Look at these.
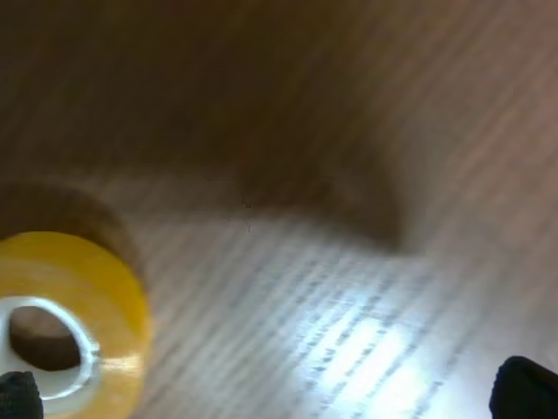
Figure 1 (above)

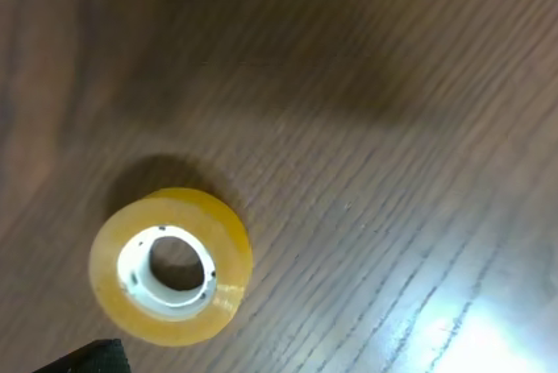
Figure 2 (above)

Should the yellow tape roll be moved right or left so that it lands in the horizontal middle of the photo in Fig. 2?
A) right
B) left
A) right
